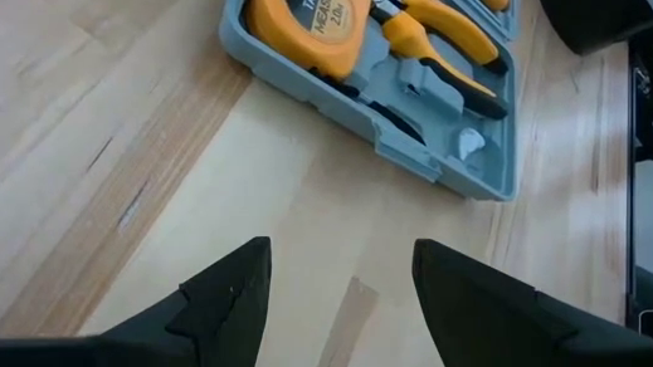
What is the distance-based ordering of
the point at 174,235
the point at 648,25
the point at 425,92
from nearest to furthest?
the point at 174,235
the point at 425,92
the point at 648,25

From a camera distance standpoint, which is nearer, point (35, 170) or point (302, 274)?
point (35, 170)

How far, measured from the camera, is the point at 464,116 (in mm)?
272

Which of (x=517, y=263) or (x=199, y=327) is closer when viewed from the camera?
(x=199, y=327)

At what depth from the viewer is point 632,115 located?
518mm

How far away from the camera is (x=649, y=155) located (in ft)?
2.24

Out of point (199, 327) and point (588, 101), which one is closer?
point (199, 327)

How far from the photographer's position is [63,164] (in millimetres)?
138

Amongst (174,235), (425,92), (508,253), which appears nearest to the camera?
(174,235)

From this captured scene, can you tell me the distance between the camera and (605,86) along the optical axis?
1.594 feet

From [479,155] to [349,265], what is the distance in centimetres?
13.1

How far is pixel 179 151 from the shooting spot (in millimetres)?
164

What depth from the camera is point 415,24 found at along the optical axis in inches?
9.34

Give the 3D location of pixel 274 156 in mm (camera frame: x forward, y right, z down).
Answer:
(191, -24, -13)

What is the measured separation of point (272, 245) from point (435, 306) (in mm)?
100

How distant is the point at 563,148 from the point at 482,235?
0.548 ft

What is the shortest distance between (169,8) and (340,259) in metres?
0.14

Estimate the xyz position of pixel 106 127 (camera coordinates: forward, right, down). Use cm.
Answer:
(15.0, -8.3, -2.1)

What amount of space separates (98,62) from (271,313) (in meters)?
0.12

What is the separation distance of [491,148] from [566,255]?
13.2 cm

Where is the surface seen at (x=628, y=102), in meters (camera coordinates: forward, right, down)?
(0.523, 0.381, -0.103)

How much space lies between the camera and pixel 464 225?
0.871 ft

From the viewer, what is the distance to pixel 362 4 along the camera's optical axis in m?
0.21
